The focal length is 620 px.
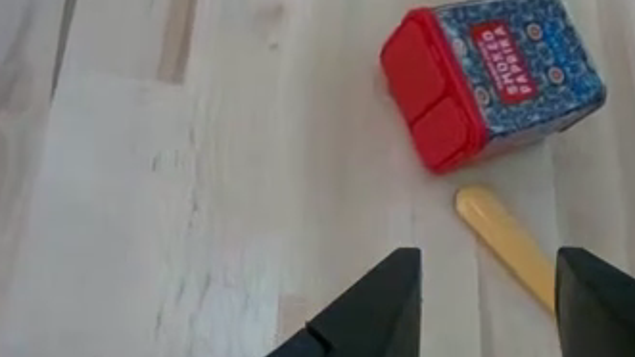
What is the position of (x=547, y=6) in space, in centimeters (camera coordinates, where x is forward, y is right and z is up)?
(27.2, 10.6, 8.0)

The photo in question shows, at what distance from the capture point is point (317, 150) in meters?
0.268

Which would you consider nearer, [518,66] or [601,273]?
[601,273]

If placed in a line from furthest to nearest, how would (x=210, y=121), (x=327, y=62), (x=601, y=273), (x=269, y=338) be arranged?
(x=327, y=62) → (x=210, y=121) → (x=269, y=338) → (x=601, y=273)

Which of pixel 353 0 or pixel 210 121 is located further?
pixel 353 0

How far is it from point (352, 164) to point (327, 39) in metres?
0.061

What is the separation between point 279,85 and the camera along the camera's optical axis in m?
0.273

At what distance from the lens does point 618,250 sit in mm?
294

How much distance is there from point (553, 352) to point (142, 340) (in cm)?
17.0

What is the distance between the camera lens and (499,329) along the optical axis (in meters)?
0.264

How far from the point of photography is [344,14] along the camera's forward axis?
294 millimetres

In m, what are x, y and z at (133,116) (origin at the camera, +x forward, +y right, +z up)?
(0.252, -0.068, 0.024)

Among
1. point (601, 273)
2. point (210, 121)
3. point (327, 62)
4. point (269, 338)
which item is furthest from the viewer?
point (327, 62)

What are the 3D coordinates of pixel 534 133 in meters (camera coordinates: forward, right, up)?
(0.266, 0.097, 0.020)

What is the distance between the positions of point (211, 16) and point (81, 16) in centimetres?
4.9

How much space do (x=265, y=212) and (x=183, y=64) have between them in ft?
0.226

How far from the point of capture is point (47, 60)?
25.0 centimetres

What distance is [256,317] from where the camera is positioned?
24.0cm

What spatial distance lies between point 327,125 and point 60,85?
0.101 meters

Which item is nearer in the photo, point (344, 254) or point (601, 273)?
point (601, 273)

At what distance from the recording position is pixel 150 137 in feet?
0.824

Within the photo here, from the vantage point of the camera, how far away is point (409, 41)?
259mm

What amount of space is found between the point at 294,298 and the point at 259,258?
2.0cm
